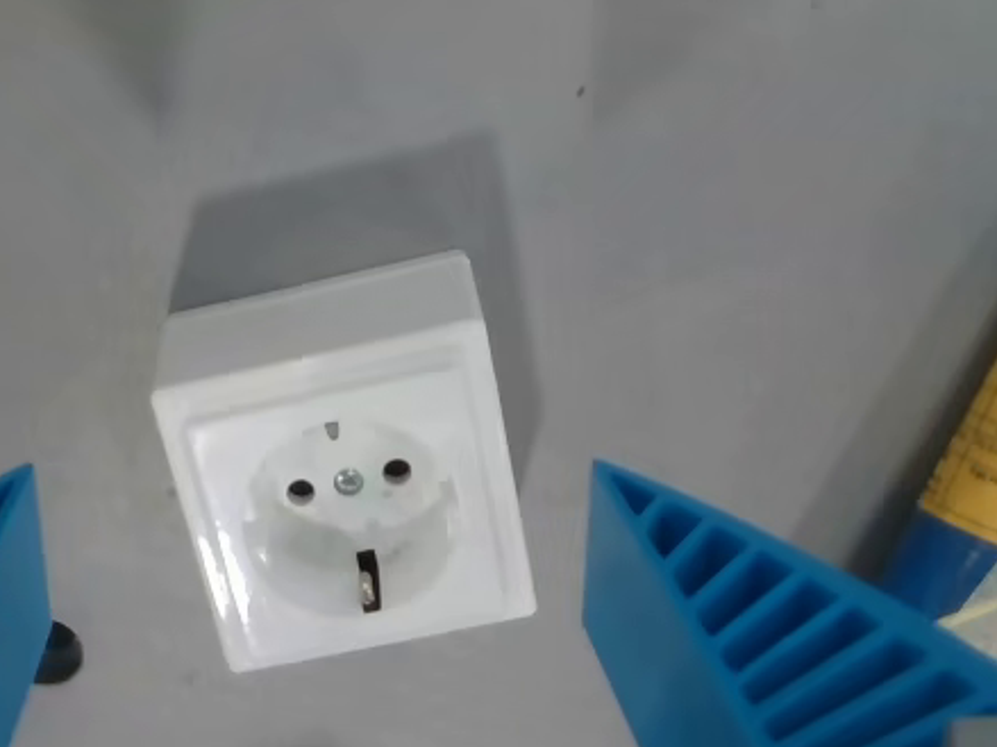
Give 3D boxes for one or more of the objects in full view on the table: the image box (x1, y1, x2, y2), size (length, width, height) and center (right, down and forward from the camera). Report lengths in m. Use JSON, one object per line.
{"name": "white power socket", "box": [152, 252, 536, 672], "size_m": [0.062, 0.060, 0.049], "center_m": [-0.030, 0.016, 0.271]}

